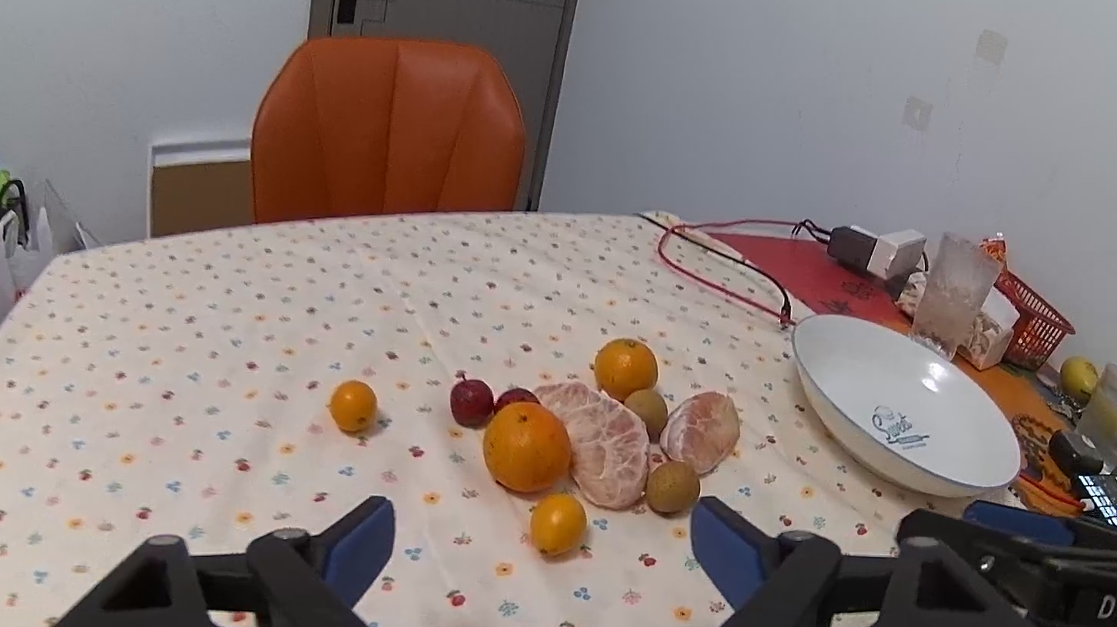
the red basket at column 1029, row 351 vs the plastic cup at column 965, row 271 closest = The plastic cup
